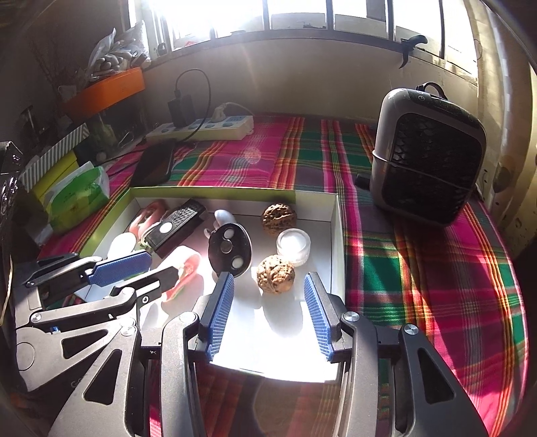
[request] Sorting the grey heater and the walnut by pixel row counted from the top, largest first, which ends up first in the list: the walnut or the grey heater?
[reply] the walnut
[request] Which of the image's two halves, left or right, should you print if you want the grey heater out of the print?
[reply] left
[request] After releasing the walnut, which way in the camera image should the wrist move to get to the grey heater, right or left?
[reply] right
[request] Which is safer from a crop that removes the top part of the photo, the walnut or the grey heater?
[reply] the walnut
